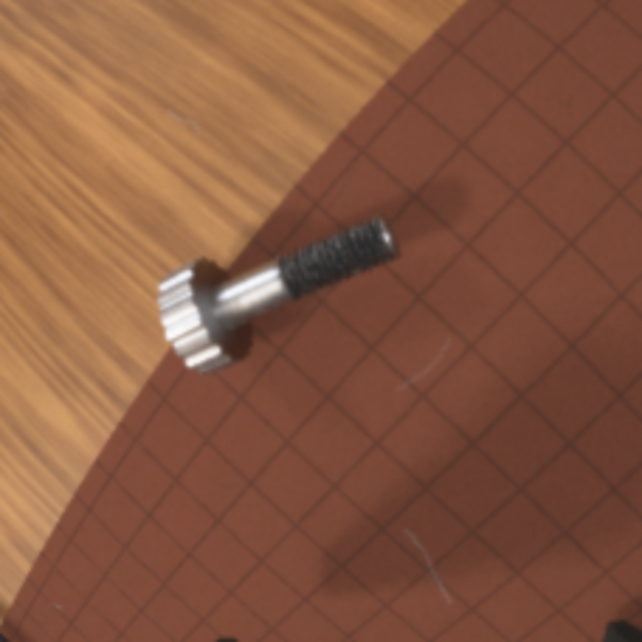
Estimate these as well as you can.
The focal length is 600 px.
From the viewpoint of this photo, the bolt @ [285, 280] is 4.6 in away.
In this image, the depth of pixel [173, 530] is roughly 6.0 in.
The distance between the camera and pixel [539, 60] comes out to 4.5 in.
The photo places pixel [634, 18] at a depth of 4.2 in.
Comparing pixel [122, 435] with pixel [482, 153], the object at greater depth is pixel [122, 435].
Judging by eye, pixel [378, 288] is 5.1 in from the camera.
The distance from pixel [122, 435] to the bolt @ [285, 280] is 2.7 in.
